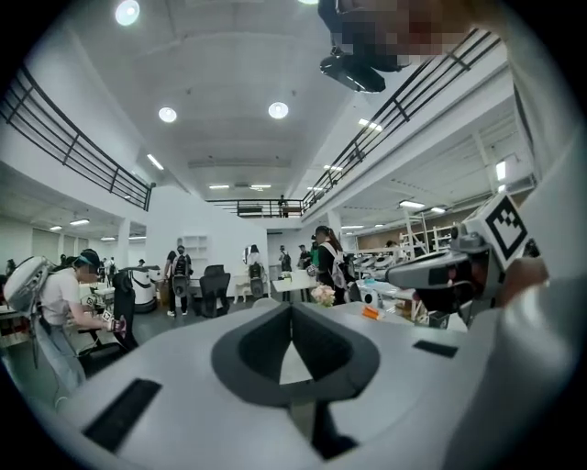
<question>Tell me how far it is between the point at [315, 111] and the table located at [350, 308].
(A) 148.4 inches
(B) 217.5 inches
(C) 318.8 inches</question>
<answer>B</answer>
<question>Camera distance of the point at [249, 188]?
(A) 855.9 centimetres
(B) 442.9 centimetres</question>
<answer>A</answer>
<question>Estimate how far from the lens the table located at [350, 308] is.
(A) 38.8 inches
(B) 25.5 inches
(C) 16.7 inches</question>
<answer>A</answer>
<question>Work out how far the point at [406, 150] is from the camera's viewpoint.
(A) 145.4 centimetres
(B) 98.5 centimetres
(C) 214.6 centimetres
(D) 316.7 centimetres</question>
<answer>A</answer>
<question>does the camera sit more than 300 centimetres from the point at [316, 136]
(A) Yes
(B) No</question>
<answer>A</answer>
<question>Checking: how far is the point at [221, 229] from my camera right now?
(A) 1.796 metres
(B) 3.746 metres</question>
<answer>B</answer>
